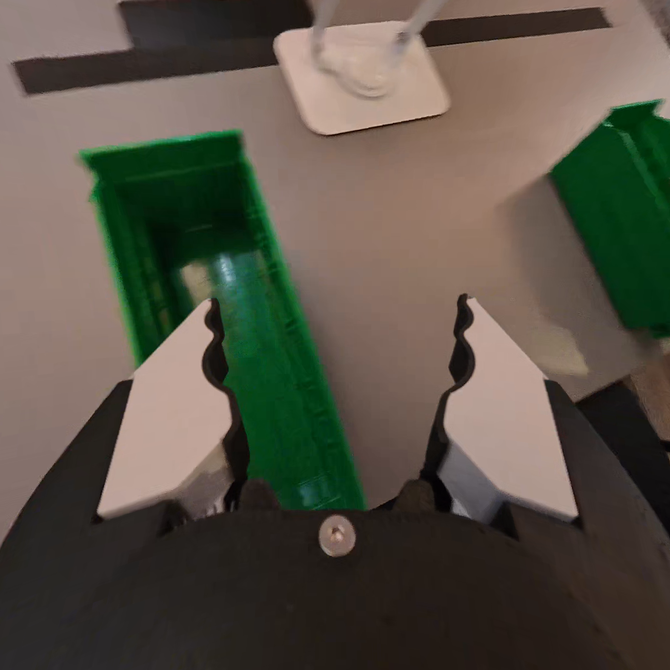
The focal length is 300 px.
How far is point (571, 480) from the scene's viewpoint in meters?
0.061

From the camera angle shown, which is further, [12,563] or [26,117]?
[26,117]

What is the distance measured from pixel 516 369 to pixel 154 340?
215 millimetres

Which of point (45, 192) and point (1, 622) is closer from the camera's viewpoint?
point (1, 622)

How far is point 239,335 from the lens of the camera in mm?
311

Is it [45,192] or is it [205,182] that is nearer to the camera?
[205,182]

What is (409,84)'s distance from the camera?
1.434ft

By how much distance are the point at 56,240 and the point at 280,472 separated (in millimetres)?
337

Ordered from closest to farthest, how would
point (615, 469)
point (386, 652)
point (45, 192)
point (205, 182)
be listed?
1. point (386, 652)
2. point (615, 469)
3. point (205, 182)
4. point (45, 192)

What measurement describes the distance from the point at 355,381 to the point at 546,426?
29.1 centimetres

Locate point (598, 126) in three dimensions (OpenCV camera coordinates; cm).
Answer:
(33.8, -26.7, 37.4)

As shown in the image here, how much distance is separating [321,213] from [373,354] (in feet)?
0.625

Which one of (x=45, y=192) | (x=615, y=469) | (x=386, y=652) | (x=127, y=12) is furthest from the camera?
(x=127, y=12)

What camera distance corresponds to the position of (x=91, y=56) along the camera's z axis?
14.20 inches

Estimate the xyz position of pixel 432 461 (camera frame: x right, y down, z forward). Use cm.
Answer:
(2.4, 3.1, 7.5)

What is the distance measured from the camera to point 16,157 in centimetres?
32.9

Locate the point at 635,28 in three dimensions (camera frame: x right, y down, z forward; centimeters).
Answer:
(58.6, -59.9, 56.1)

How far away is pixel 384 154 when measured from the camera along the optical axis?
0.416 metres

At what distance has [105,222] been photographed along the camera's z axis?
19.6 centimetres

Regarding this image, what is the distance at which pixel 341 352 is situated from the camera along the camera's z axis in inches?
14.25

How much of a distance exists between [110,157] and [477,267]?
40.8 cm

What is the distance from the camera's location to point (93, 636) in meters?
0.041

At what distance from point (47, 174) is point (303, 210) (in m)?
0.280
